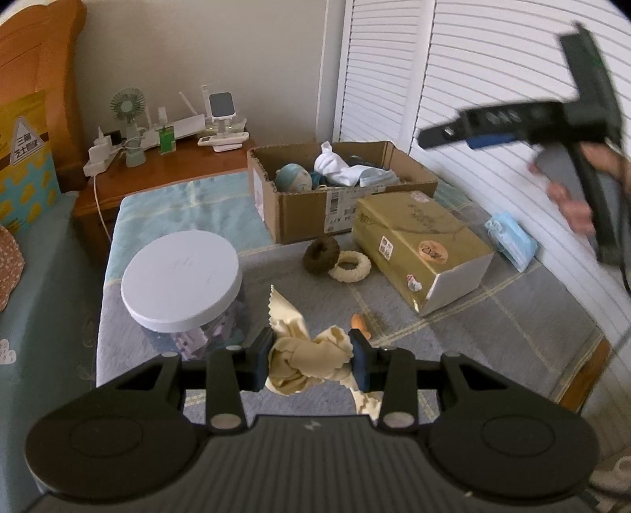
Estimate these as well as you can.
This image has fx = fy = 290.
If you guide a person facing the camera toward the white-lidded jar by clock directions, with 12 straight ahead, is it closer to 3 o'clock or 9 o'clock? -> 3 o'clock
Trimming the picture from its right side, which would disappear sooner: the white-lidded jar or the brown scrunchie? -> the brown scrunchie
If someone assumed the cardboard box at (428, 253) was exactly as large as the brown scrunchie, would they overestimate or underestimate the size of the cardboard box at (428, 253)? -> underestimate
